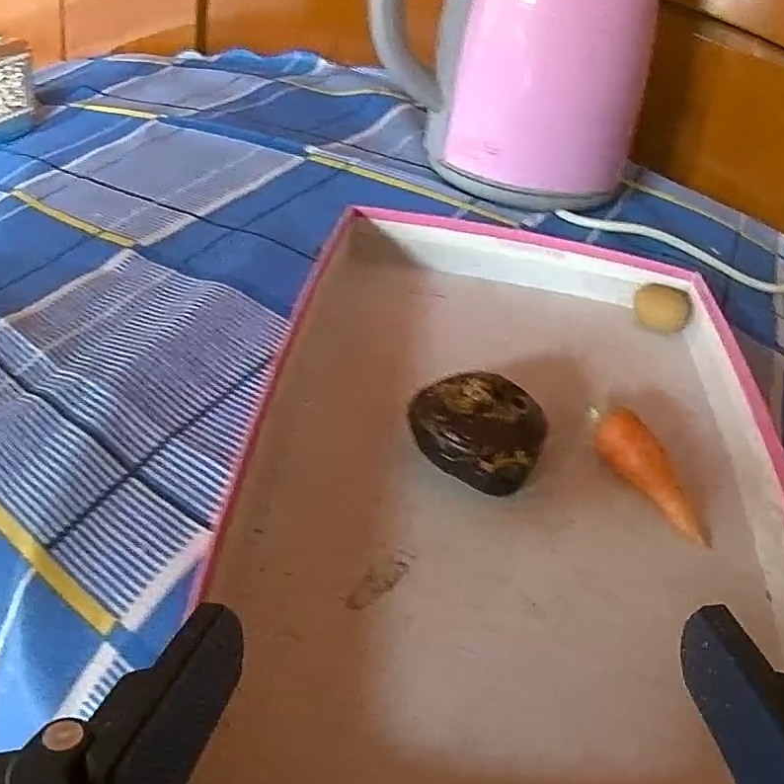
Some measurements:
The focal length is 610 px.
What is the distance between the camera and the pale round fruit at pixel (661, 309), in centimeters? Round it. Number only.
29
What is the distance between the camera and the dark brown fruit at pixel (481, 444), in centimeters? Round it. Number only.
20
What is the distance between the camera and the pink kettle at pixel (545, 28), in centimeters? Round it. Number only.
30
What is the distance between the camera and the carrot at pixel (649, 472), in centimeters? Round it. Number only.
21
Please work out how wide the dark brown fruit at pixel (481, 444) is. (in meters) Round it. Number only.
0.05
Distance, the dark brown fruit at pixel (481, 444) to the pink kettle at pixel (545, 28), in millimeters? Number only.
269
